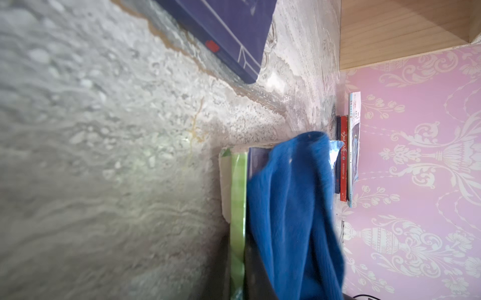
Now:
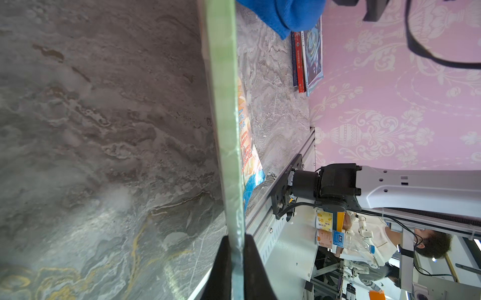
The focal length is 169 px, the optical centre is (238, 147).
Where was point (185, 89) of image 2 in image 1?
hidden
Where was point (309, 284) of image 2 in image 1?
out of view
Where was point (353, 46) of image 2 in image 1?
[389, 155]
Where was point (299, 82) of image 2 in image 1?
[341, 191]
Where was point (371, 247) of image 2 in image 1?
out of view
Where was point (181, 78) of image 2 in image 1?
hidden
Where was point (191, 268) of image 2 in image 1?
out of view
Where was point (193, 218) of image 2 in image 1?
out of view
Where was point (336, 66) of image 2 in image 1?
[370, 169]
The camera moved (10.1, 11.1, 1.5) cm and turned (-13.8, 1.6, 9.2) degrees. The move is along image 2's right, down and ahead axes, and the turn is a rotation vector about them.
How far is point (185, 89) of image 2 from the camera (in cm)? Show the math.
In image 1: hidden, so can't triangulate
Depth ≈ 16.8 cm
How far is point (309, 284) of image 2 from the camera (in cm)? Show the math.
In image 1: out of view, so can't triangulate
Depth ≈ 65.4 cm
